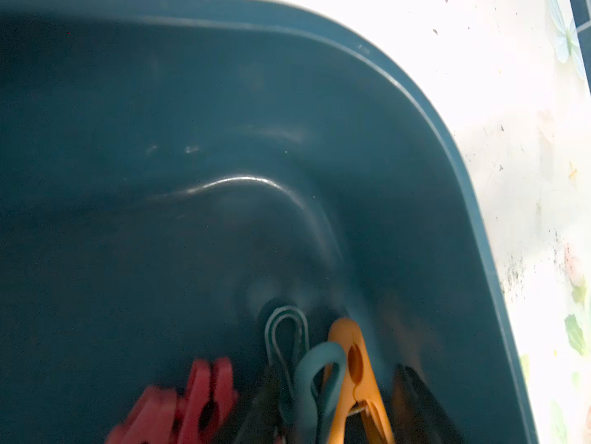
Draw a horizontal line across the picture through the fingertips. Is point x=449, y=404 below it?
Yes.
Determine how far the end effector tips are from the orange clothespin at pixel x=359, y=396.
It measures 1.8 centimetres.
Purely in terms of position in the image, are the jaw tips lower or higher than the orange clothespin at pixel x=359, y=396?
The jaw tips are higher in the image.
